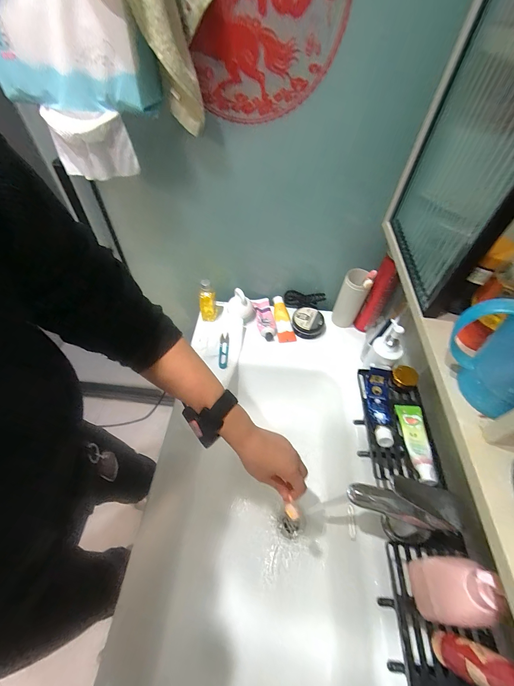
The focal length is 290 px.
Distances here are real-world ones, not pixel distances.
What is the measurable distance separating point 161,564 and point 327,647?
1.039 ft

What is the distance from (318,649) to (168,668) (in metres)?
0.243

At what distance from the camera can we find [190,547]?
0.557 metres

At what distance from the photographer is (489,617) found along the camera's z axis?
284mm

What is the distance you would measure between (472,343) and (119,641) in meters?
0.662

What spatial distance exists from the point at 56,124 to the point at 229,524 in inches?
29.82

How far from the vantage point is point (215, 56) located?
1.467 feet

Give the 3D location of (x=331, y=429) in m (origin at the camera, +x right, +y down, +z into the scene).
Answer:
(0.171, 0.197, 0.652)

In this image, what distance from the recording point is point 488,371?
0.273 meters

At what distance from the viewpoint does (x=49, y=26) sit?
0.352m

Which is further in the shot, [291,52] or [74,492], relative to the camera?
[291,52]

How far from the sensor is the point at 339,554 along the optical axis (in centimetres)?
56.7

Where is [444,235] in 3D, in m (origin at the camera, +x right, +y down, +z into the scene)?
(0.235, -0.135, 0.358)

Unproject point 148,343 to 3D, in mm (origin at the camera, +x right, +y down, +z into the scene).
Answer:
(-141, 0, 371)

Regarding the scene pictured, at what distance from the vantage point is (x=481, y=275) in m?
0.323

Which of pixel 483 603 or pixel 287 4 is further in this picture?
pixel 287 4

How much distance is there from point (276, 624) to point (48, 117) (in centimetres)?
89.8

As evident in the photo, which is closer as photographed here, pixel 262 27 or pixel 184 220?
pixel 262 27

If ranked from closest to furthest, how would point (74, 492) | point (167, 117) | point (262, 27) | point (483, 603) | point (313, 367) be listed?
point (483, 603) → point (74, 492) → point (262, 27) → point (167, 117) → point (313, 367)

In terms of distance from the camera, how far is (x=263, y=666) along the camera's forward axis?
18.10 inches

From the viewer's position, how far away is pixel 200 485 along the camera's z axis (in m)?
0.611

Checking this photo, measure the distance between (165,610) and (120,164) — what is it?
2.480ft

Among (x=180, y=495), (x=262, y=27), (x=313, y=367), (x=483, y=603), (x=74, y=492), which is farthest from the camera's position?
(x=313, y=367)
